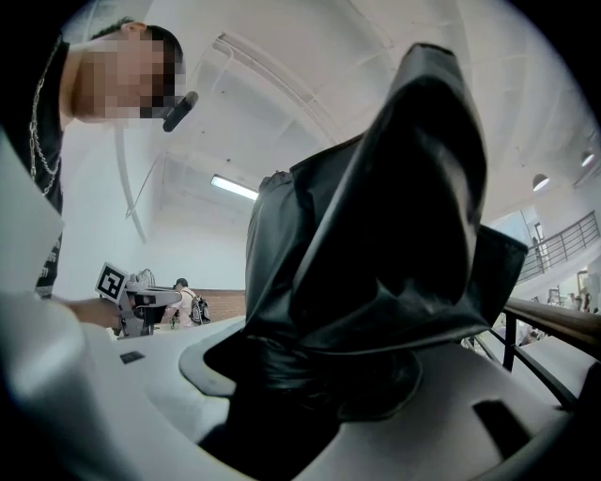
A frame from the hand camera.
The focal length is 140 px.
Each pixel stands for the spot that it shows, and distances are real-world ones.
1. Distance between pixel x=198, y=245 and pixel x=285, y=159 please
2.29 metres
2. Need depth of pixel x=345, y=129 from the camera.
1.80 metres
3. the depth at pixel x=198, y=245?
2.44 metres
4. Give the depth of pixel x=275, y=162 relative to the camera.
2.15 metres
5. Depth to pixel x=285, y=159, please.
2.13 metres
